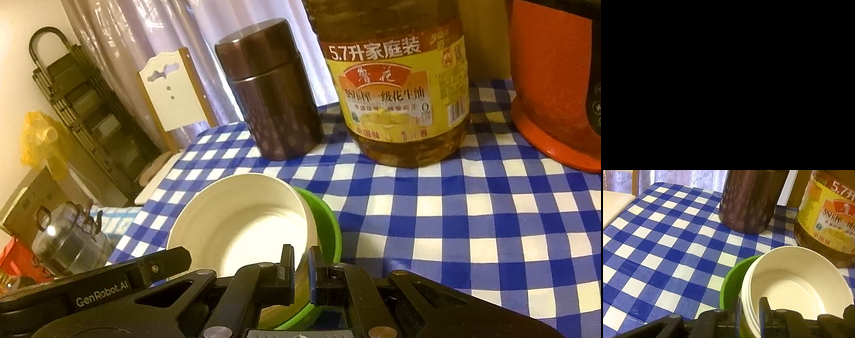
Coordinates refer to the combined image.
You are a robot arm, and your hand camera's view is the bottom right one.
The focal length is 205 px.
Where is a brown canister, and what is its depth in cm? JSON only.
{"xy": [757, 180], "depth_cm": 34.3}
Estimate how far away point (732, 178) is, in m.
0.355
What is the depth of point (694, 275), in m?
0.289
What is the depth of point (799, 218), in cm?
39.5
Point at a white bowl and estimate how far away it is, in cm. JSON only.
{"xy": [798, 286], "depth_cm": 22.1}
